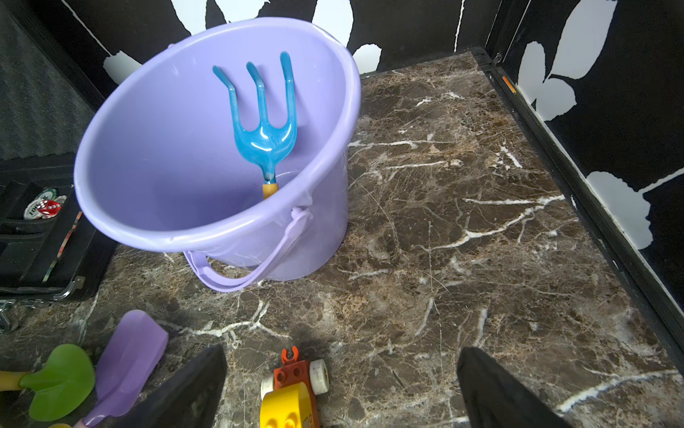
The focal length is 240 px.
> Relative to the gripper, is the yellow-and-red toy vehicle near (x=291, y=388) on the right or the left in this photo?
left
> Would the purple shovel near (x=130, y=359) need to be nudged right or left to be horizontally centred in the image?
right
> To end up at the green shovel near (x=61, y=377), should the blue three-pronged fork near (x=264, y=123) be nudged left or right?
left
> When the green shovel near (x=61, y=377) is moved to the blue three-pronged fork near (x=264, y=123), is the motion up or down in the image?
up
> To increase the distance from the purple shovel near (x=130, y=359), which vertical direction in the image should the gripper take?
up
